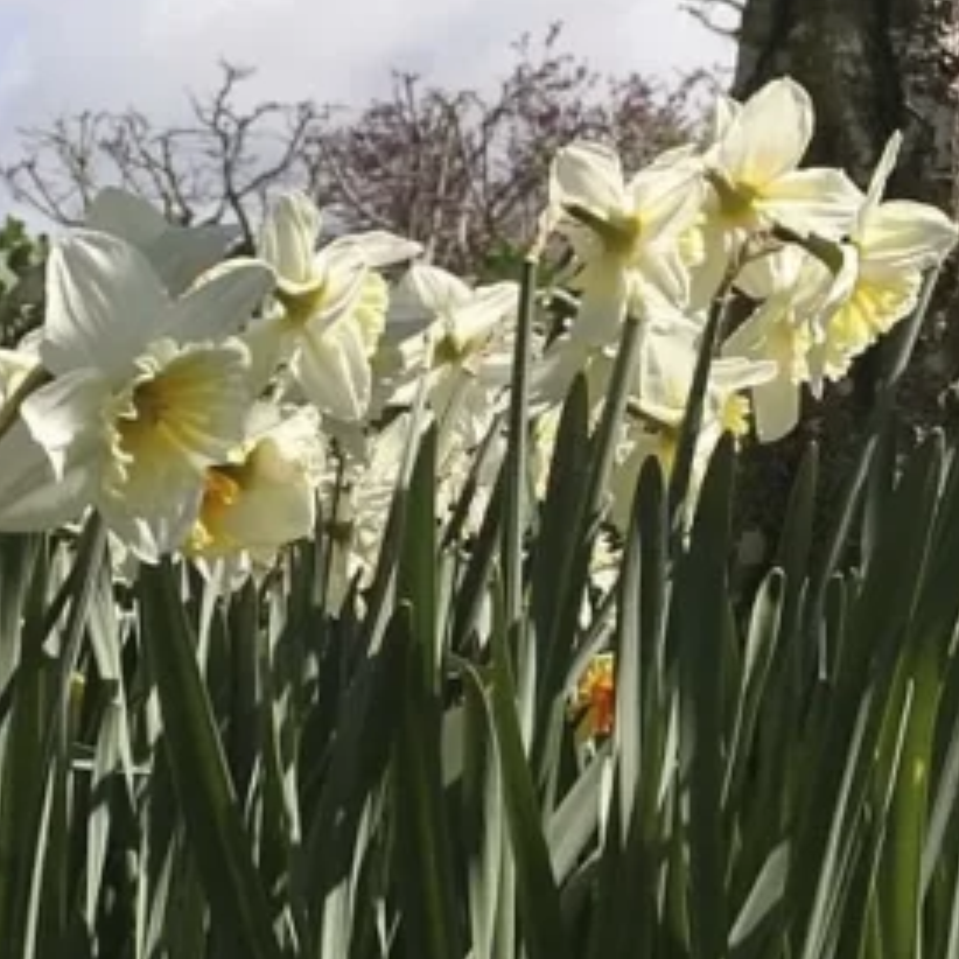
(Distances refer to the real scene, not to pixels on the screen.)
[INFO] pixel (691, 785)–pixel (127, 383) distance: 0.20 m.
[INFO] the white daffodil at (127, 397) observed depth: 1.11 m.
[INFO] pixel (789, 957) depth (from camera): 1.16 m.
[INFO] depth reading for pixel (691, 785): 1.16 m.
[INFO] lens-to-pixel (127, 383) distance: 1.11 m.
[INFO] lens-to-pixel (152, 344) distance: 1.11 m.
